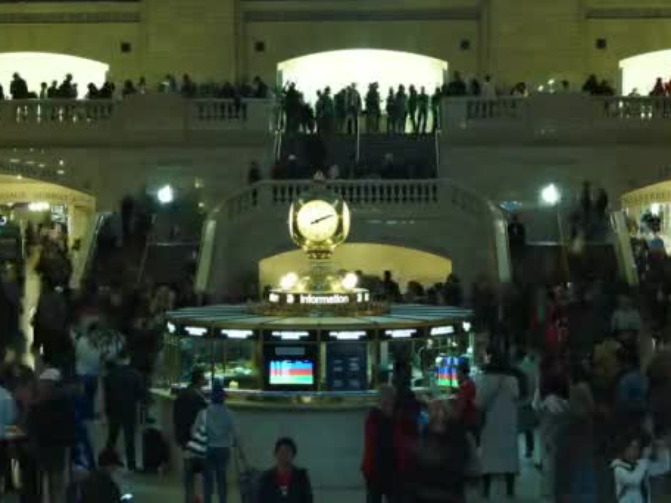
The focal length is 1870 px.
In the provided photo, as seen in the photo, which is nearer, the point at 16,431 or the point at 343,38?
the point at 16,431

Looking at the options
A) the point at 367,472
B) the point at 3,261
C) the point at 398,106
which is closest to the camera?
the point at 367,472

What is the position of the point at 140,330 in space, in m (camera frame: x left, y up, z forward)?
(2.14, -0.86, 20.49)

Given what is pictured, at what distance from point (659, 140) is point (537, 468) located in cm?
1943

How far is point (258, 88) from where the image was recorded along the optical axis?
37733 mm

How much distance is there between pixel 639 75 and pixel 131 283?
18468 mm

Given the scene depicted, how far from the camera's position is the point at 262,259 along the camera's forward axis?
32767mm

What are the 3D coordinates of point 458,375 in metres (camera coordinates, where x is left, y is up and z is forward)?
(-1.06, -1.07, 16.12)

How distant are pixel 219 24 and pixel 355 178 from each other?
30.5ft

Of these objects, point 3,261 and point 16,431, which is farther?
point 3,261

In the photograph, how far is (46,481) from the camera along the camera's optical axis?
1595 centimetres

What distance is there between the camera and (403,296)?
87.8ft

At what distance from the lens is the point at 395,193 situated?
3283 centimetres

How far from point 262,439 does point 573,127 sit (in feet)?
66.3

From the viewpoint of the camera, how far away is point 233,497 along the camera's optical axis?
1619cm

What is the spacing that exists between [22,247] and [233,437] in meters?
19.6

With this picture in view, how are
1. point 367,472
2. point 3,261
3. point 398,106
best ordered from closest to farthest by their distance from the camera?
point 367,472 → point 3,261 → point 398,106

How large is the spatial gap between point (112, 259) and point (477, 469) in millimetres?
19339

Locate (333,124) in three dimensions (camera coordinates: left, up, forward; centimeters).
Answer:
(4, 254, 3741)

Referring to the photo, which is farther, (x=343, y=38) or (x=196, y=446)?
(x=343, y=38)

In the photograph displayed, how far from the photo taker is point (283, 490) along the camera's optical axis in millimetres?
12004

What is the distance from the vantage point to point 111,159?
36195 mm

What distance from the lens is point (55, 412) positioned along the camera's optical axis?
14737mm
